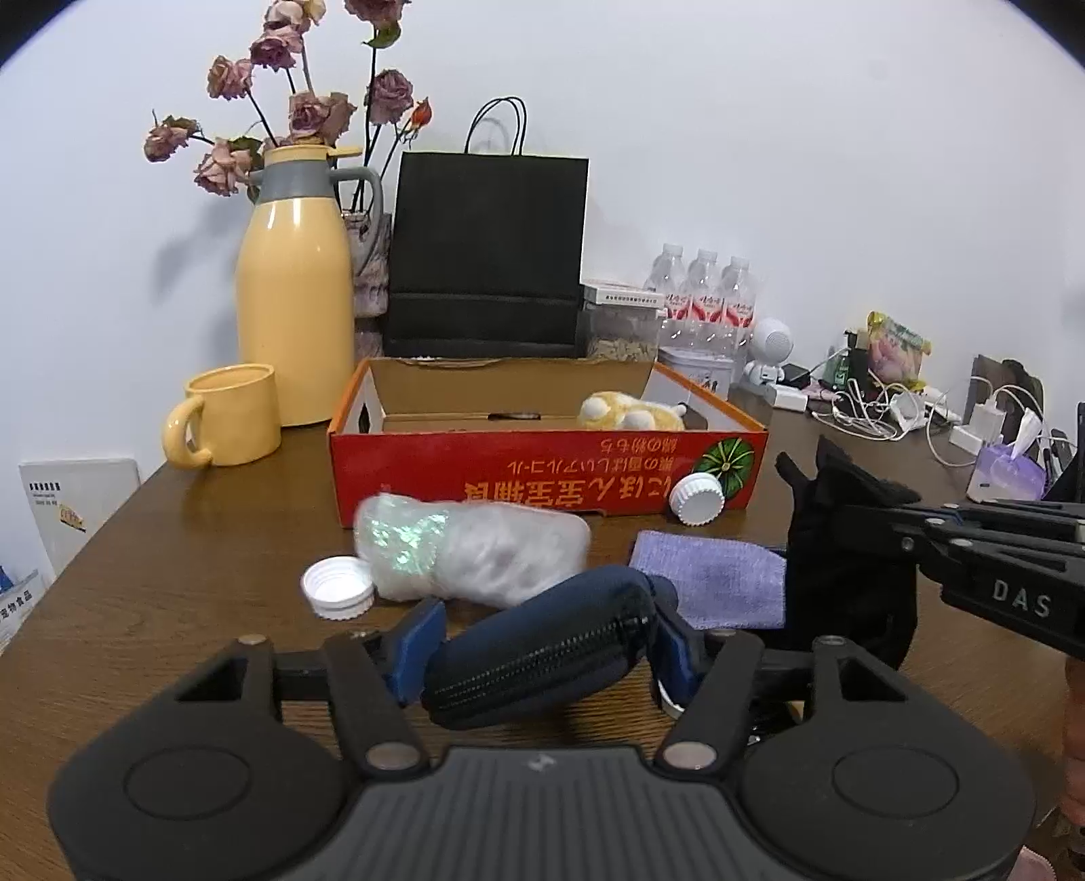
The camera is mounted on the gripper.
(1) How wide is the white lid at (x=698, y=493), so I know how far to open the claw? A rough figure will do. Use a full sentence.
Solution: From the image, the width of the white lid at (x=698, y=493) is estimated at 4cm.
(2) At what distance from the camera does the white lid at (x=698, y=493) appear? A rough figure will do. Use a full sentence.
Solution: Seen from the camera, the white lid at (x=698, y=493) lies at a depth of 35cm.
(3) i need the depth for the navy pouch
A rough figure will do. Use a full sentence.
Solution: The distance between the camera and the navy pouch comes out to 13cm.
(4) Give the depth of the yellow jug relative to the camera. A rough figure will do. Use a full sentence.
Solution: From the viewpoint of this photo, the yellow jug is 44cm away.
